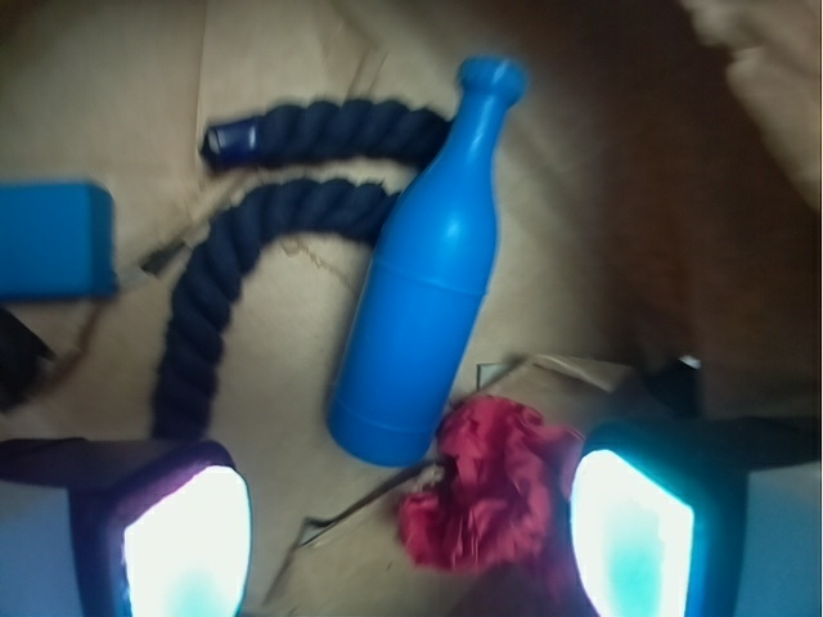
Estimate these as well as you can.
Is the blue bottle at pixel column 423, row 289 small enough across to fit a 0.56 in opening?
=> nope
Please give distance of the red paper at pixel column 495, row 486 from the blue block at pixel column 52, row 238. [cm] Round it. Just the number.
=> 14
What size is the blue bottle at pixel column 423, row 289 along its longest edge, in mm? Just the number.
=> 113
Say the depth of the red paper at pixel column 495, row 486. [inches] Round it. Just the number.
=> 5
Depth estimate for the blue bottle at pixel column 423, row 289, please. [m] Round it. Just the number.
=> 0.11
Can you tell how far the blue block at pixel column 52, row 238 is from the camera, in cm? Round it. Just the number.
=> 10
